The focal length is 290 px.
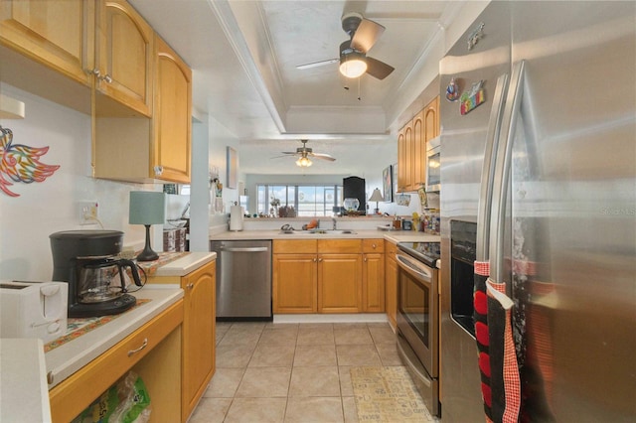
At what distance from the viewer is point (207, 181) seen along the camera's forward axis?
299cm

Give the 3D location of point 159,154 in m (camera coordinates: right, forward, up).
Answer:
(-0.89, 1.61, 0.32)

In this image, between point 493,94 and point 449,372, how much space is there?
3.08 feet

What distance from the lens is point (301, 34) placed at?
2.15m

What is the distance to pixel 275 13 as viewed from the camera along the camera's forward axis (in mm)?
1910

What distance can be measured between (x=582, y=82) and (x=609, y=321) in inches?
15.7

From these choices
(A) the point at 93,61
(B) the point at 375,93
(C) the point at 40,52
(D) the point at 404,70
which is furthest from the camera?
(B) the point at 375,93

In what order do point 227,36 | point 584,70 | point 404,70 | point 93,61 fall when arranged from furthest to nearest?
point 404,70
point 227,36
point 93,61
point 584,70

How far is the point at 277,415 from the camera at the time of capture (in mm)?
1725

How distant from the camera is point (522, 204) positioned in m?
0.62

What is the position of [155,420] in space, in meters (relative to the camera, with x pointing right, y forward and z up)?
(-0.82, 1.45, -1.06)

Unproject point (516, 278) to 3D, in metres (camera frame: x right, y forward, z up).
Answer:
(0.45, 0.65, -0.15)

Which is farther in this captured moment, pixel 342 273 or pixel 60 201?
pixel 342 273

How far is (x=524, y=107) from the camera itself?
618mm

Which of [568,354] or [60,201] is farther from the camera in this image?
[60,201]

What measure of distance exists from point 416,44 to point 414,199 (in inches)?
72.7

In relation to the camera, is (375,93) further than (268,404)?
Yes

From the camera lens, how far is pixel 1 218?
3.54 ft

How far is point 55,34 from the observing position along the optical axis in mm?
979

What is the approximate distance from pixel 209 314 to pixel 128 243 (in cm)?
69

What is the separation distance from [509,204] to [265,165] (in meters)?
7.69

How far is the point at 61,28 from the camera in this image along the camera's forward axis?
1.01m

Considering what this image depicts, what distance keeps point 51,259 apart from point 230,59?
4.83 ft
